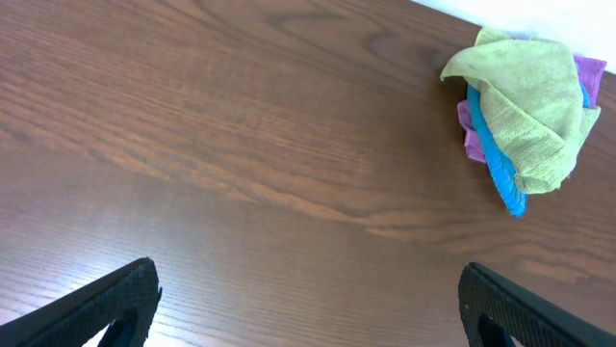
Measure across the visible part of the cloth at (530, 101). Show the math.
True size ≈ 23.5 cm
Opposite edges: (481, 30), (575, 164)
Apparent size = sqrt((575 - 481)^2 + (164 - 30)^2) = 164 px
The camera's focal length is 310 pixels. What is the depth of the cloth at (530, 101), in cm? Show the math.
Distance = focal length * true size / apparent size = 310 * 23.5 / 164 = 44.4 cm
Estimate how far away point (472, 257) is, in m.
0.42
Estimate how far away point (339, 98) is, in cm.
42.5
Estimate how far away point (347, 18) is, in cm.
44.6
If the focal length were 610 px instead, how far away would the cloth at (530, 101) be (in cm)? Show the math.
Distance = focal length * true size / apparent size = 610 * 23.5 / 164 = 87.4 cm
